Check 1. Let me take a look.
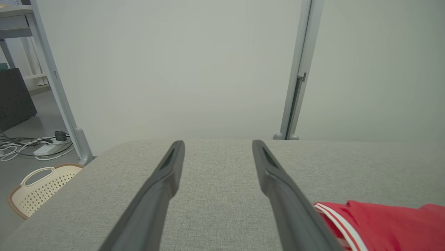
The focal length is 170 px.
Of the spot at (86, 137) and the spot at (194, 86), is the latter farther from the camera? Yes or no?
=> no
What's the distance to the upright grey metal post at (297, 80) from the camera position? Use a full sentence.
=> The upright grey metal post at (297, 80) is at a depth of 680 millimetres.
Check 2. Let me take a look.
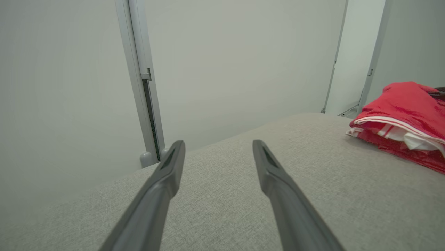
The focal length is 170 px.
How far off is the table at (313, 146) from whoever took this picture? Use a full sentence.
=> The z-distance from the camera to the table at (313, 146) is 345 millimetres.
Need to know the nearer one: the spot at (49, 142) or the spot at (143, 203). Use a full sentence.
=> Of the spot at (49, 142) and the spot at (143, 203), the lower depth value goes to the spot at (143, 203).
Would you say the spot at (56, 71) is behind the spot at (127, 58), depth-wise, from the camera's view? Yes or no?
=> no
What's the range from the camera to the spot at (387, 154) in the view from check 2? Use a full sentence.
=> The spot at (387, 154) in the view from check 2 is at a depth of 315 millimetres.
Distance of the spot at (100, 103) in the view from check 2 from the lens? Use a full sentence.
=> The distance from the camera to the spot at (100, 103) in the view from check 2 is 451 millimetres.
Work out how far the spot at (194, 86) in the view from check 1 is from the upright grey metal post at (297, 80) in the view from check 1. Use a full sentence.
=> The 3D distance between the spot at (194, 86) in the view from check 1 and the upright grey metal post at (297, 80) in the view from check 1 comes to 419 millimetres.
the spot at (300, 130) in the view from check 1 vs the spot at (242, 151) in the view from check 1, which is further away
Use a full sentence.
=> Of the spot at (300, 130) in the view from check 1 and the spot at (242, 151) in the view from check 1, the more remote from the camera is the spot at (300, 130) in the view from check 1.
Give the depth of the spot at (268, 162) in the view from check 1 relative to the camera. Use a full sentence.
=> Measured from the camera, the spot at (268, 162) in the view from check 1 is 91 millimetres away.
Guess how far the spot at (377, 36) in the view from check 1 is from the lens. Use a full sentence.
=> Seen from the camera, the spot at (377, 36) in the view from check 1 lies at a depth of 577 millimetres.
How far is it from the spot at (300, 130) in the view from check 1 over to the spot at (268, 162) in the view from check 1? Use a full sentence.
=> Measured point to point, the spot at (300, 130) in the view from check 1 and the spot at (268, 162) in the view from check 1 are 738 millimetres apart.
